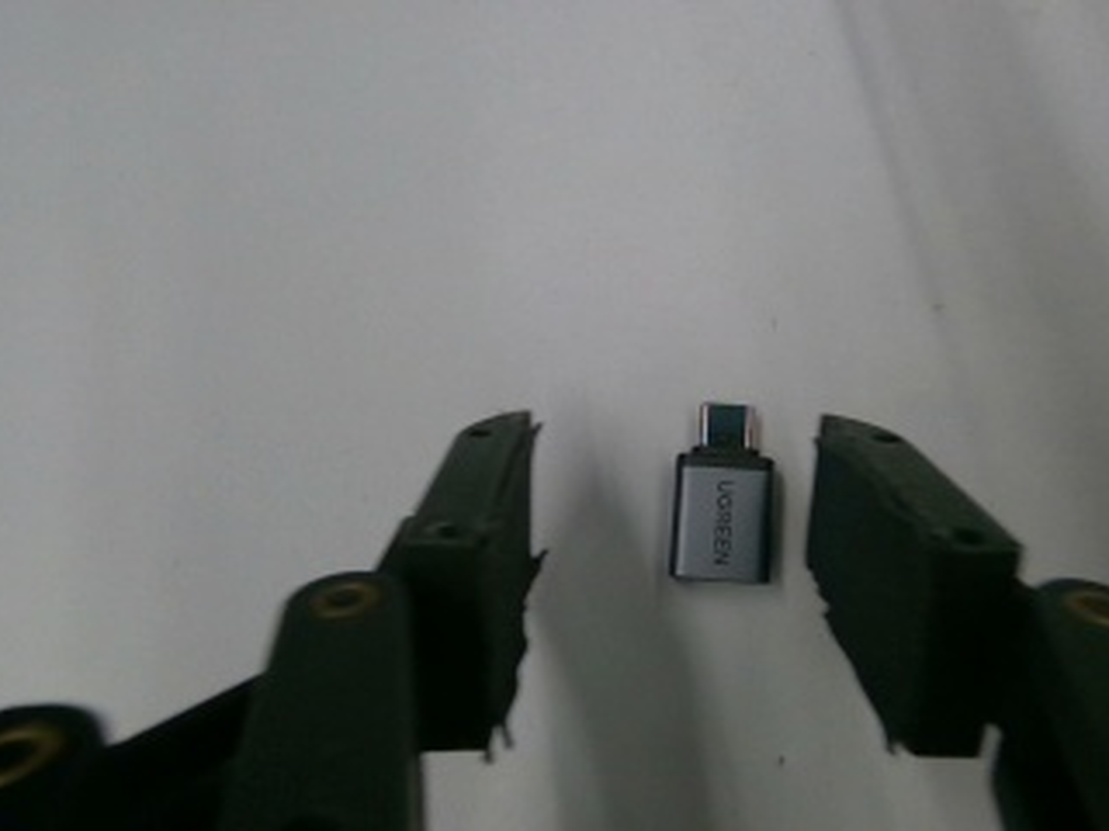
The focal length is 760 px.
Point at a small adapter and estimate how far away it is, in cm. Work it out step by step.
Position in the image: (726, 472)
Edges: (718, 578), (731, 406)
Apparent size = √((731 − 718)² + (578 − 406)²) = 172 px
True size ≈ 2.6 cm
Depth = focal length × true size ÷ apparent size = 760 × 2.6 ÷ 172 = 11.5 cm
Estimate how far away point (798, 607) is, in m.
0.112
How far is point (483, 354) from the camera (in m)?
0.125
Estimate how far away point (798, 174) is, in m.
0.128
